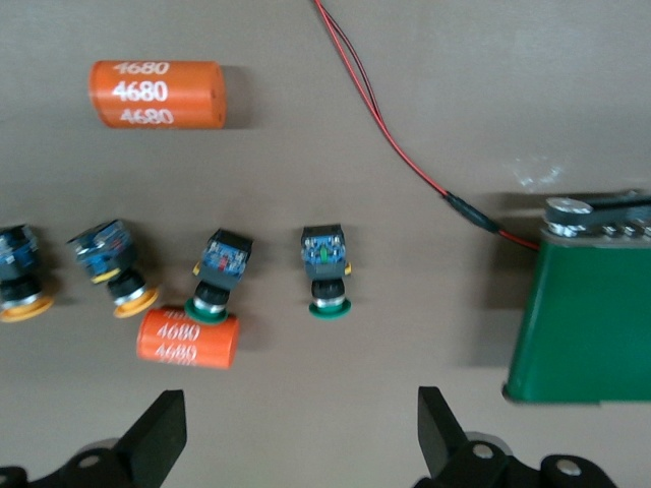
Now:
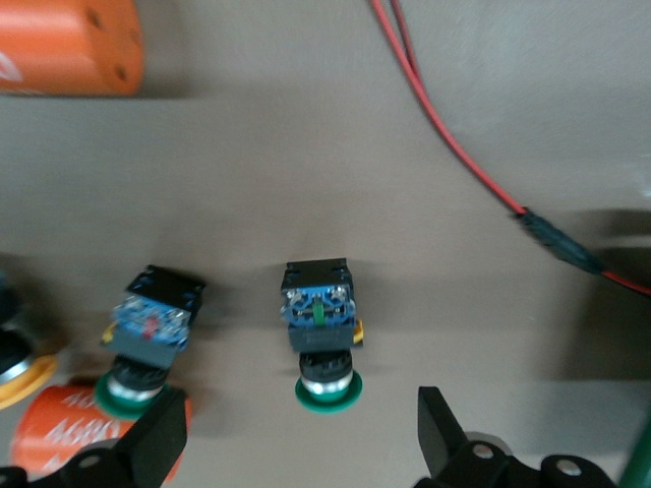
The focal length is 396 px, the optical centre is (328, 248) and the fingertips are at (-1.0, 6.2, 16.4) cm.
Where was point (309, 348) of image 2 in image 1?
[318, 276]
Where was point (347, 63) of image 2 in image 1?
[339, 109]
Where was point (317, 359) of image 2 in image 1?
[323, 284]
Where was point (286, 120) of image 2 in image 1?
[304, 140]
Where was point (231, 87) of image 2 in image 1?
[273, 123]
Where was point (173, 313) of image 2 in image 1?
[237, 254]
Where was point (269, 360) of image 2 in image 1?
[291, 292]
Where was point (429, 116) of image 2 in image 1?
[387, 137]
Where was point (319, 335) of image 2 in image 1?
[324, 268]
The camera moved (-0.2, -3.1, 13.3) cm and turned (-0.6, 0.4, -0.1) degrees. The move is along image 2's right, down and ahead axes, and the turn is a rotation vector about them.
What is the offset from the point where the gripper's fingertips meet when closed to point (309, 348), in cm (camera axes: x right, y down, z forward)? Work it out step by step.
Same point in image 1: (318, 276)
Lens distortion: small
Without the rotation = (318, 276) rotated by (0.6, -0.4, 0.1) degrees = (315, 272)
Parallax in y = 272 - 348 = -76 px
Pixels from centre = 272 - 248 = 24 px
Depth = (focal length * move down - pixels from centre * move ahead) / parallax = (396 * (-3.1) - 24 * 13.3) / (-76) = (-1227.6 - 319.2) / (-76) = -1546.8 / (-76) = 20.4 cm
Right of the camera = (x - centre x) * depth / focal length = (309 - 328) * 20.4 / 396 = -1.0 cm
Down from the camera = (y - centre y) * depth / focal length = (348 - 248) * 20.4 / 396 = 5.2 cm
Offset = (right, down, depth) - fingertips = (-1.0, 5.2, 20.4) - (-1.0, 6.2, 16.4) = (0.0, -1.0, 4.0) cm
Between the fingers? no
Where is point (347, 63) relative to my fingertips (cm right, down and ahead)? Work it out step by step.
Same point in image 1: (339, 109)
Lens distortion: small
Without the rotation = (339, 109) rotated by (0.6, -0.4, 0.1) degrees = (337, 104)
Parallax in y = 104 - 63 = 41 px
Pixels from centre = 104 - 248 = -144 px
Depth = (focal length * move down - pixels from centre * move ahead) / parallax = (396 * (-3.1) - (-144) * 13.3) / 41 = (-1227.6 - (-1915.2)) / 41 = 687.6 / 41 = 16.8 cm
Right of the camera = (x - centre x) * depth / focal length = (347 - 328) * 16.8 / 396 = 0.8 cm
Down from the camera = (y - centre y) * depth / focal length = (63 - 248) * 16.8 / 396 = -7.8 cm
Offset = (right, down, depth) - fingertips = (0.8, -7.8, 16.8) - (-1.0, 6.2, 16.4) = (1.8, -14.0, 0.4) cm
Between the fingers? no
